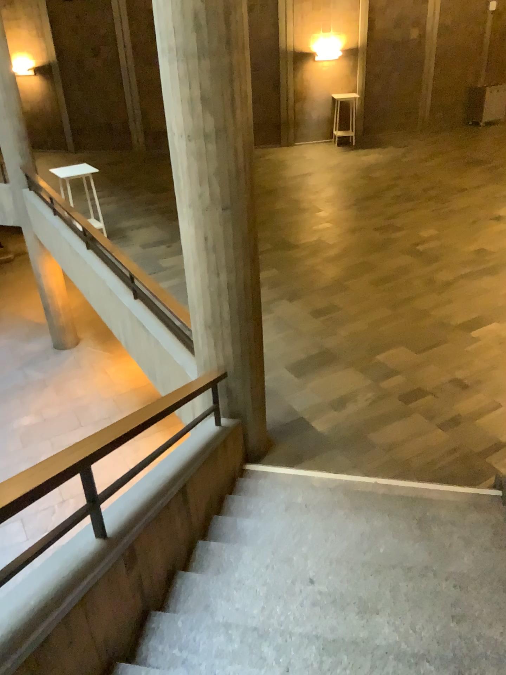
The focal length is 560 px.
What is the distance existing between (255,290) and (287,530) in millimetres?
1665

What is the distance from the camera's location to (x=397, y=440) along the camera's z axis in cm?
488

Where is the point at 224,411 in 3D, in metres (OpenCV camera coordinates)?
(-0.21, 0.62, 4.29)

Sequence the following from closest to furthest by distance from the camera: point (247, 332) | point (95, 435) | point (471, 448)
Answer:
point (95, 435) → point (247, 332) → point (471, 448)

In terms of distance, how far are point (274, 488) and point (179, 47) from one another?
289 centimetres

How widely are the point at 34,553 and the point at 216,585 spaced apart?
1102 millimetres

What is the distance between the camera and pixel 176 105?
329 centimetres

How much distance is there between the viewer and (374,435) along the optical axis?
498 cm

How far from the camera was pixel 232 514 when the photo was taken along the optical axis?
3.54 meters

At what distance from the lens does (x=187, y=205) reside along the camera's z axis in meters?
3.63

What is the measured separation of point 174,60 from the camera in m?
3.16

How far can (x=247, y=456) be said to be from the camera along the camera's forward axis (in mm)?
4547

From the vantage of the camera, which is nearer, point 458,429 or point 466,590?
point 466,590

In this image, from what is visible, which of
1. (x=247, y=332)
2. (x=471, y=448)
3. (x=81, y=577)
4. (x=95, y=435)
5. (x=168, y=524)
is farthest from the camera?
(x=471, y=448)

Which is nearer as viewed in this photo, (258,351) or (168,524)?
(168,524)

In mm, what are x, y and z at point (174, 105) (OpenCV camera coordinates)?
(-456, -1312, 3297)

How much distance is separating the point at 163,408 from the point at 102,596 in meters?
0.92

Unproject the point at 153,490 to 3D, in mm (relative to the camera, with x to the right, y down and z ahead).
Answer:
(-475, 768, 2705)

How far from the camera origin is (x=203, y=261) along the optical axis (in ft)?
12.4

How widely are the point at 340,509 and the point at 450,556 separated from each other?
786 mm

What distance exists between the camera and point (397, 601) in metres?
2.64

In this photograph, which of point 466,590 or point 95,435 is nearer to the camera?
point 95,435

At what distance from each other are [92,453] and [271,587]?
1228mm
